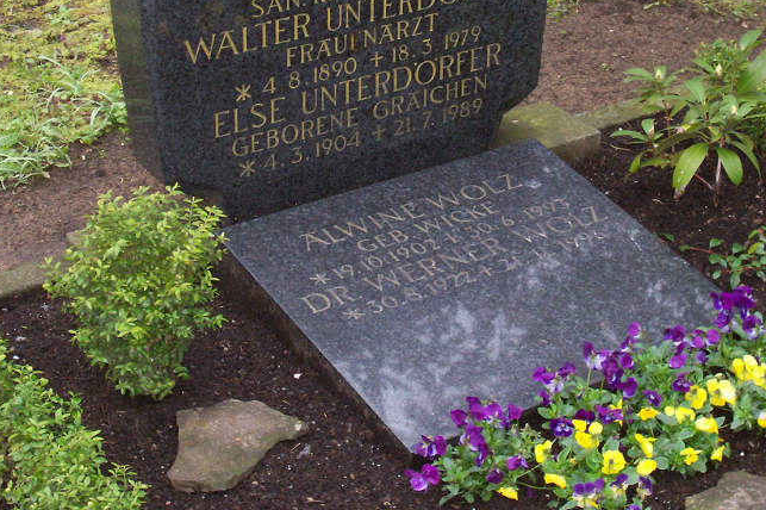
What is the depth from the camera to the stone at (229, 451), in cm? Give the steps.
Edge pixels: (178, 435), (308, 430)
Actual span parallel to the image plane ≈ 19.7 cm
Span in pixels = sqrt((308 - 178)^2 + (435 - 430)^2) = 130 px
Focal length ≈ 1790 px
Distance from the camera = focal length * actual span / span in pixels = 1790 * 19.7 / 130 = 271.3 cm
